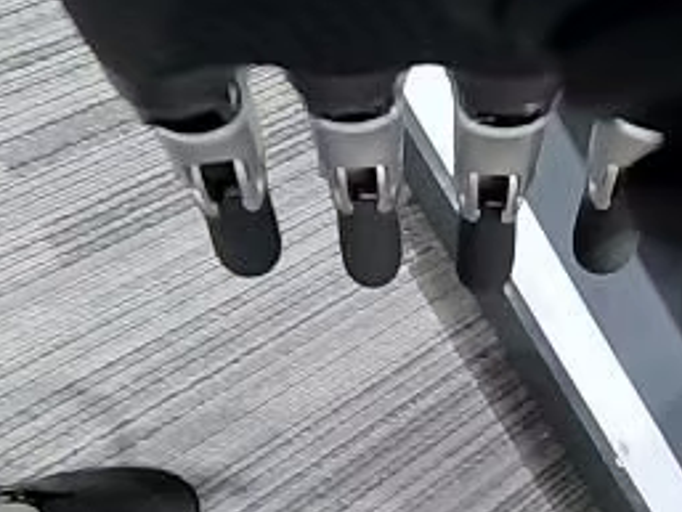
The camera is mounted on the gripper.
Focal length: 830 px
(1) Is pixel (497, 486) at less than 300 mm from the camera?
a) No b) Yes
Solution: a) No
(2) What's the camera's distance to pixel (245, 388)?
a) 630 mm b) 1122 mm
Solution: a) 630 mm
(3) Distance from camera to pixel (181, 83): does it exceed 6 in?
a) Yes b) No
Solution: b) No
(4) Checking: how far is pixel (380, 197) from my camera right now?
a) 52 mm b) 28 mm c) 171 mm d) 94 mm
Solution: c) 171 mm
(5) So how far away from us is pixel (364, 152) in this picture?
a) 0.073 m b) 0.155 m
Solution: b) 0.155 m
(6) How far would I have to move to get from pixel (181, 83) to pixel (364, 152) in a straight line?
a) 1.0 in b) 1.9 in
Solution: b) 1.9 in
